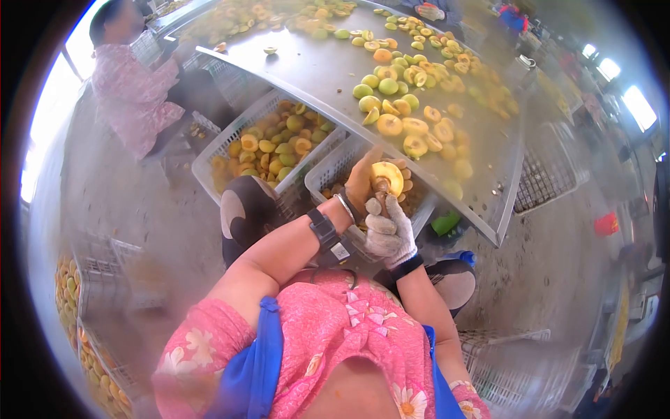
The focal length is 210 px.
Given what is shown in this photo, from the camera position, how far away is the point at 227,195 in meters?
0.416

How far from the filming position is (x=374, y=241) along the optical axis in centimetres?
37.3

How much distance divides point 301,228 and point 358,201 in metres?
0.114

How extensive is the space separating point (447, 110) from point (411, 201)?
0.393m

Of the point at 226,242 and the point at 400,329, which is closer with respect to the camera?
the point at 400,329

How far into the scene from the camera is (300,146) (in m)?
0.727

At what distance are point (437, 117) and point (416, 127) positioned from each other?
0.409 ft

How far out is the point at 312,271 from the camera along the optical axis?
0.365 m

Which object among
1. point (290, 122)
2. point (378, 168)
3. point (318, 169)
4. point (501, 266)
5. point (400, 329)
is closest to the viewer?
point (400, 329)

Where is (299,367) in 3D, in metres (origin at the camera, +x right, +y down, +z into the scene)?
(-0.039, 0.136, 0.142)

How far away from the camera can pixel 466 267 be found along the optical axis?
41.4 centimetres

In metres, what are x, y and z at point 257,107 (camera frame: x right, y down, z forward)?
(-0.349, -0.401, 0.732)

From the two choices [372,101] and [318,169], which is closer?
[372,101]

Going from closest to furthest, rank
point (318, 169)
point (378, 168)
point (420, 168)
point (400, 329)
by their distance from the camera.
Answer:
point (400, 329)
point (378, 168)
point (420, 168)
point (318, 169)

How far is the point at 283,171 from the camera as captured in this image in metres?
0.698

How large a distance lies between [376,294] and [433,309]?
0.369ft

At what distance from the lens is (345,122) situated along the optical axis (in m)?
0.500

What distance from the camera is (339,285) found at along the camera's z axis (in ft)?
1.154

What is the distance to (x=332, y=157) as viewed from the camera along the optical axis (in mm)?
674

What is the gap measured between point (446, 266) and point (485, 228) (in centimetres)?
13.3

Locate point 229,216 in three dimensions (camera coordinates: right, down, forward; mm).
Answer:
(-247, 17, 407)

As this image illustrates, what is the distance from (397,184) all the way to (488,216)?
337 millimetres

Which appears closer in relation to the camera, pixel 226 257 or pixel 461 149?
pixel 226 257
